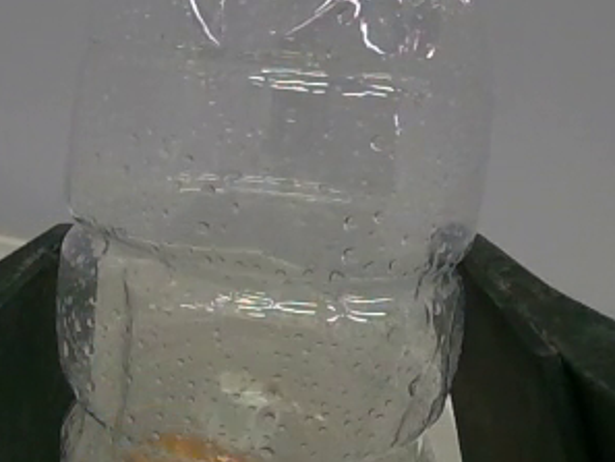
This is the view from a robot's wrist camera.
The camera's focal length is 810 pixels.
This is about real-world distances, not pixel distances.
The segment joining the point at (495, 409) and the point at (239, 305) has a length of 3.7 cm.
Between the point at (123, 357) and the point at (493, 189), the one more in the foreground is the point at (123, 357).
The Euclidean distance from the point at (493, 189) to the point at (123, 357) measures 49.2 cm.
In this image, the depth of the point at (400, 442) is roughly 12.0 cm.
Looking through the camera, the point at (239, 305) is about 11.2 cm away.
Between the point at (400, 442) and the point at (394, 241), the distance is 2.9 cm.
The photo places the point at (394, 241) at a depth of 11.5 cm.
